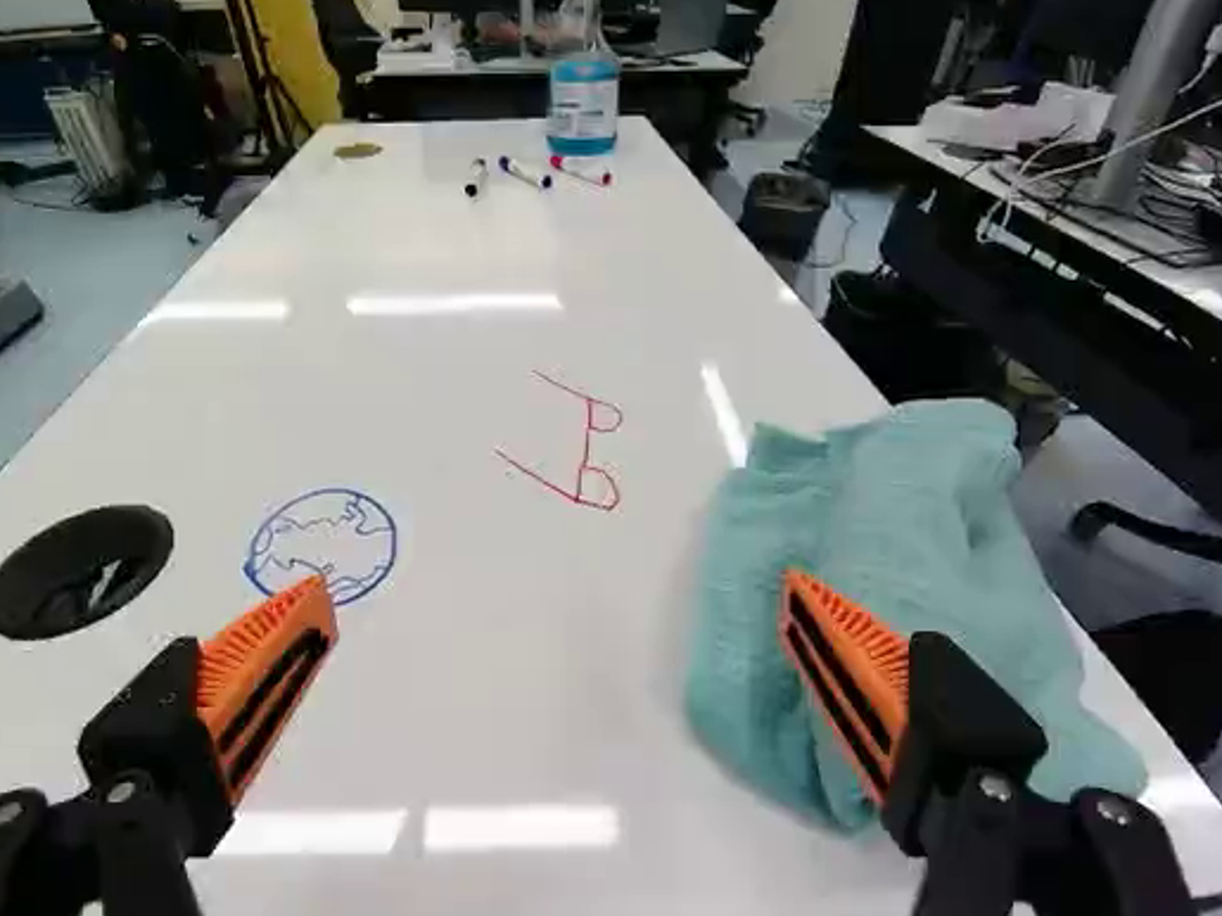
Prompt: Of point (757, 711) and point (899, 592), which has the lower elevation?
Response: point (757, 711)

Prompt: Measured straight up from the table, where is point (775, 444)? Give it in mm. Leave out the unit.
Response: 16

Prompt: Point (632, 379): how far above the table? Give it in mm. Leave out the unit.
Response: 0

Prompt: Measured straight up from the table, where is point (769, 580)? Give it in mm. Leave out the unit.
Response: 19

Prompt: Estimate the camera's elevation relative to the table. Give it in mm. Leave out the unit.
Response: 243

